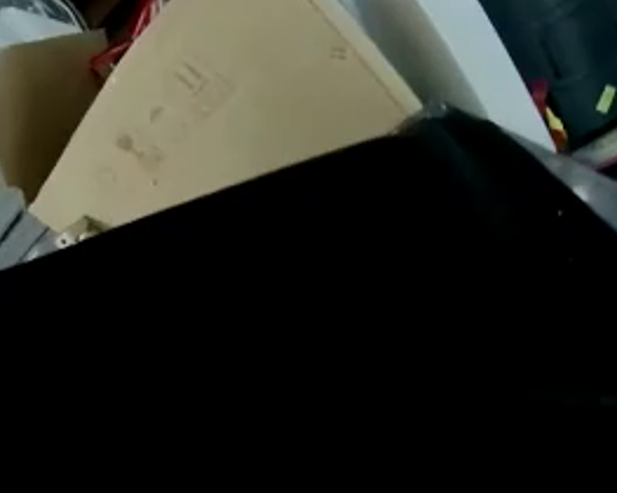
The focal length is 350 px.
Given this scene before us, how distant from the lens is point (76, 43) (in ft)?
1.95

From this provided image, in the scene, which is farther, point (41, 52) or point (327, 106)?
point (41, 52)

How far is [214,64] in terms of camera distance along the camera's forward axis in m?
0.35

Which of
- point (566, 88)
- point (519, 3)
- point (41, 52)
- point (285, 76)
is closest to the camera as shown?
point (285, 76)

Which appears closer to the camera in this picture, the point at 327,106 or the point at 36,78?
the point at 327,106

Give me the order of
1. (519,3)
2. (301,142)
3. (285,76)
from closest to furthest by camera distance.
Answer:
(285,76) → (301,142) → (519,3)

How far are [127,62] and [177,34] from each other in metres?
0.07

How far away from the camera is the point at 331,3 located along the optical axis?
1.075ft

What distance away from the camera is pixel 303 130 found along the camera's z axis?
407 millimetres

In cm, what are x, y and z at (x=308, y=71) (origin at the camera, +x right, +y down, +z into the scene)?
(-0.2, -19.3, 36.3)

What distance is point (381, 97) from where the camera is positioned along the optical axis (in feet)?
1.27

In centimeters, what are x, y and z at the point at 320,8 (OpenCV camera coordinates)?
(0.9, -25.2, 32.2)

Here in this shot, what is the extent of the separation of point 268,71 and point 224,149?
11.0cm

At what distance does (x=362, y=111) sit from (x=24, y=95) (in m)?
0.53

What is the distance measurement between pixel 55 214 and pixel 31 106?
0.19 meters

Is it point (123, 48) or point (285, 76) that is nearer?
point (285, 76)

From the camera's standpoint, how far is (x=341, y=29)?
0.34 metres

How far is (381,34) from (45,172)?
0.96 m

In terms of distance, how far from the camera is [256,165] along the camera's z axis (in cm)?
43.1

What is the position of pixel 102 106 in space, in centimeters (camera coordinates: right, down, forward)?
(-25.1, -15.4, 37.2)

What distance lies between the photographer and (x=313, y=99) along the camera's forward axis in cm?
38.3

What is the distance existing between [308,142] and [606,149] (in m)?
0.79

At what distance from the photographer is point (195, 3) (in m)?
0.30
